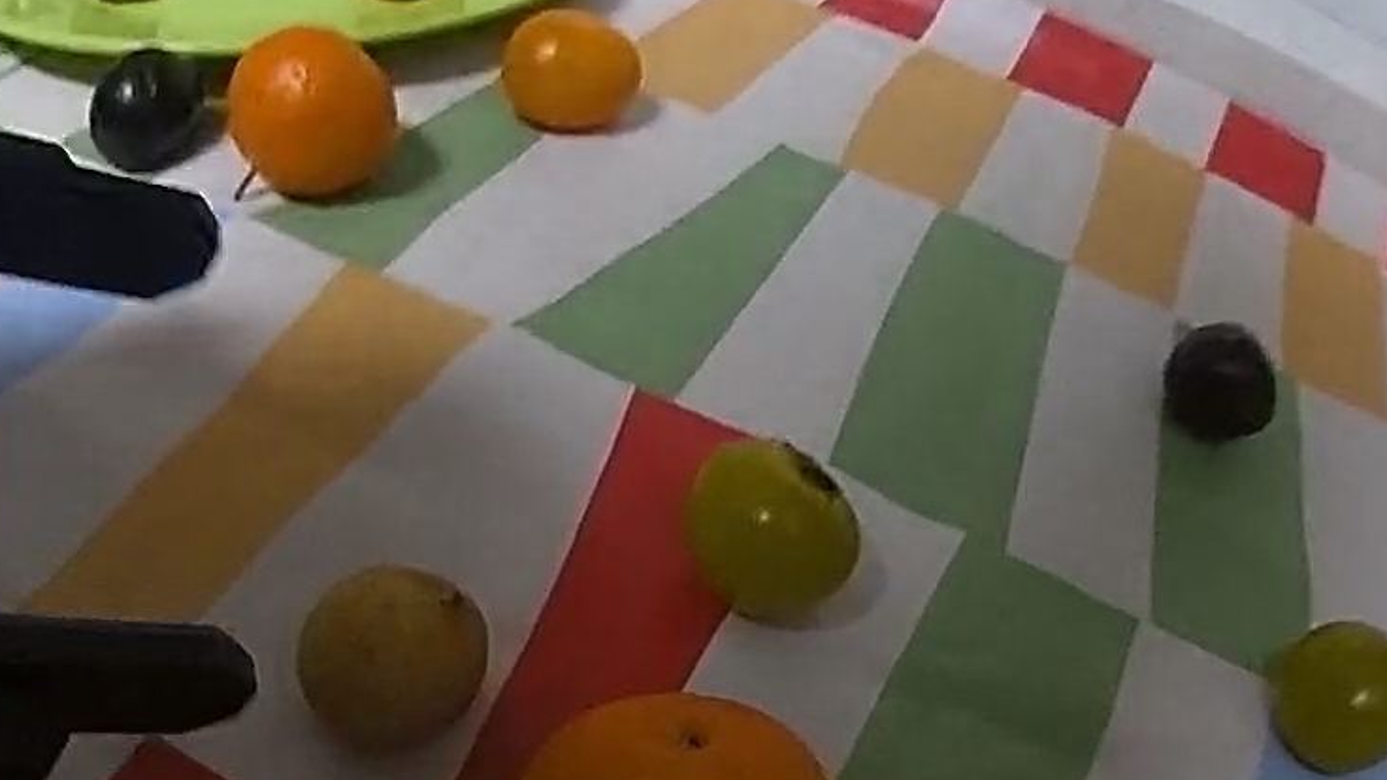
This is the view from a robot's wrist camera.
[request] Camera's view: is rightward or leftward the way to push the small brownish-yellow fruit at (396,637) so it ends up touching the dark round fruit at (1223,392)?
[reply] rightward
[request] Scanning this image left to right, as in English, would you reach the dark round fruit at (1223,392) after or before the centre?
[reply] after
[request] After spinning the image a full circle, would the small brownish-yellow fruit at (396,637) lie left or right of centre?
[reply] left
